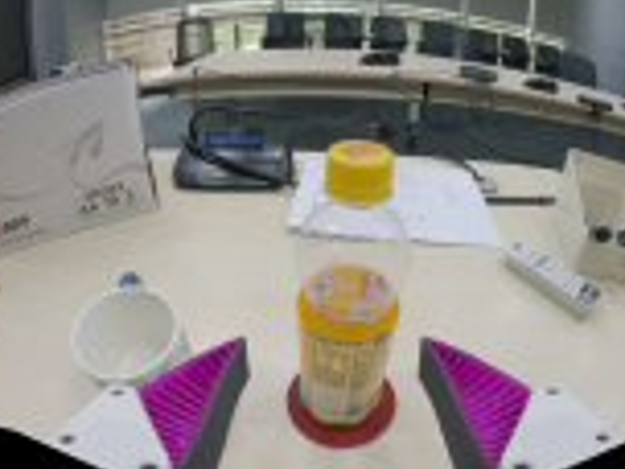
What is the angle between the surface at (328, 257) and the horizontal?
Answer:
approximately 73°
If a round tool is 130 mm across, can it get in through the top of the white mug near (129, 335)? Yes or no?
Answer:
no
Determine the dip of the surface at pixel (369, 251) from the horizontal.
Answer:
approximately 66°
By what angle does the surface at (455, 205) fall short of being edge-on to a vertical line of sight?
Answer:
approximately 87°
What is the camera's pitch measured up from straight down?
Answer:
approximately 55°
